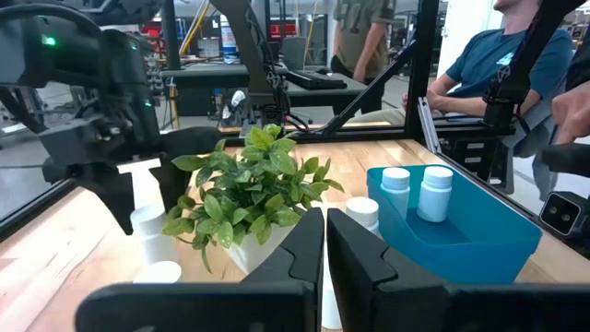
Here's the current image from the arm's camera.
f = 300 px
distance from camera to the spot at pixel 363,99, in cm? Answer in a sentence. The range from the camera to the spot at pixel 363,99 is 79.2 centimeters.
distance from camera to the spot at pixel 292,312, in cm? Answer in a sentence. The range from the camera to the spot at pixel 292,312 is 3.5 centimeters.
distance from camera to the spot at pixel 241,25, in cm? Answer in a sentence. The range from the camera to the spot at pixel 241,25 is 58.5 centimeters.
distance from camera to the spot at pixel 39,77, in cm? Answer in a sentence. The range from the camera to the spot at pixel 39,77 is 23.2 centimeters.
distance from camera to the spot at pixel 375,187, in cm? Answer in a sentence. The range from the camera to the spot at pixel 375,187 is 41.1 centimeters.
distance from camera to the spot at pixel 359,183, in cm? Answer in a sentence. The range from the camera to the spot at pixel 359,183 is 56.6 centimeters.
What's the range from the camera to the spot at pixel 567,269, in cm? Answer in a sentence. The camera sees the spot at pixel 567,269 at a depth of 35.3 centimeters.
